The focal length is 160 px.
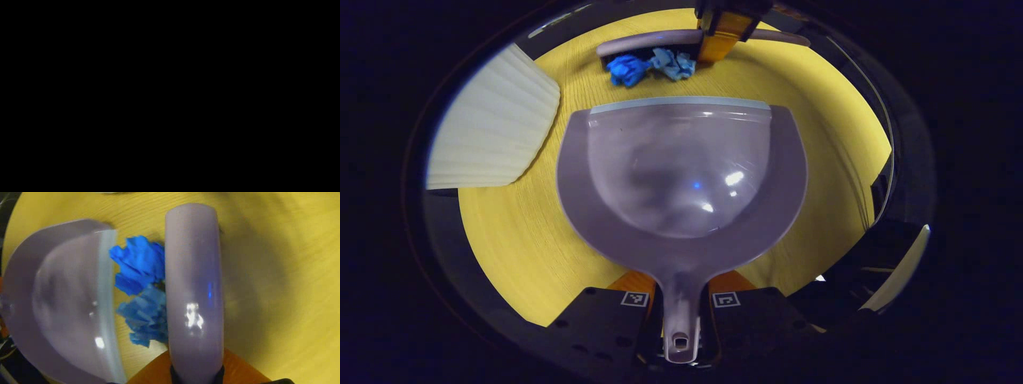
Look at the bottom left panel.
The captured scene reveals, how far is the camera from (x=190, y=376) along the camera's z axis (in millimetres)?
89

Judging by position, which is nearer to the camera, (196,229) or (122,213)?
(196,229)

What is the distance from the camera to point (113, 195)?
18.5 centimetres

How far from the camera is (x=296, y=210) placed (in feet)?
0.437

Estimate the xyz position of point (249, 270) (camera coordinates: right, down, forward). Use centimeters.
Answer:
(8.8, -2.2, 15.4)

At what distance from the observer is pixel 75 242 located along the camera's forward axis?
19.1 centimetres

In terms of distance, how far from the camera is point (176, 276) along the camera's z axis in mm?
94

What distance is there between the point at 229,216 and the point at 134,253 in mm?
120

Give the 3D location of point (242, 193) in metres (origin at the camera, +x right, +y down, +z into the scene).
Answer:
(0.089, -0.141, 0.149)

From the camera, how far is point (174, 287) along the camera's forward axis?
0.095 m

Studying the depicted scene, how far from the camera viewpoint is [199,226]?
0.091m

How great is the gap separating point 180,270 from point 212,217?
0.049 meters

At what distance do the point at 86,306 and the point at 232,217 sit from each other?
0.228 metres

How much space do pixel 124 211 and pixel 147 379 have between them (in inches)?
8.35

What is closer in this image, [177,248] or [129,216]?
[177,248]

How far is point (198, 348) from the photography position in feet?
0.289

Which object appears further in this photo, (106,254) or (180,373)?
(106,254)

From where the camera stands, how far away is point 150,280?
0.149 meters

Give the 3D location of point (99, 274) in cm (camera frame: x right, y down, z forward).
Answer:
(-9.2, -1.9, 18.5)

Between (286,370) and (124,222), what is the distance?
33.2 centimetres

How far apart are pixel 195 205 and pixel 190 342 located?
0.336 ft
